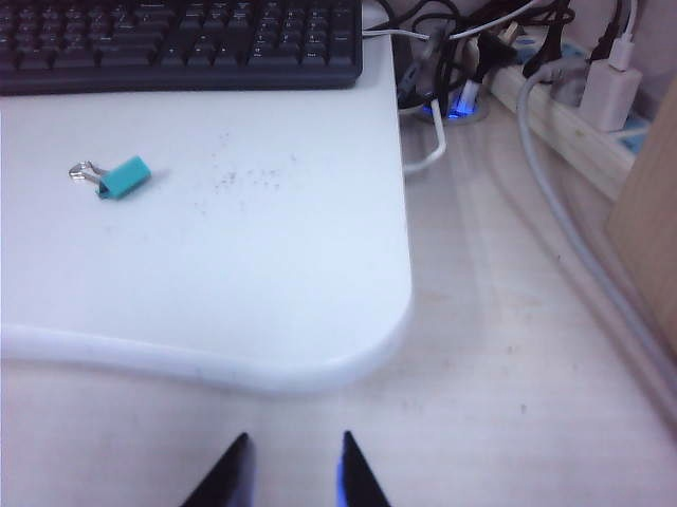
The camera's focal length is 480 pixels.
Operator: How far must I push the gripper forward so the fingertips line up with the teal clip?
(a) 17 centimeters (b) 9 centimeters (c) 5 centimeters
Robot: a
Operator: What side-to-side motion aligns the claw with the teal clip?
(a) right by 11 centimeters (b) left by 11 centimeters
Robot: b
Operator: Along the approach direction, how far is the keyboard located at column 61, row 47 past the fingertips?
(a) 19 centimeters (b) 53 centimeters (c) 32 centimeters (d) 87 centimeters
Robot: c
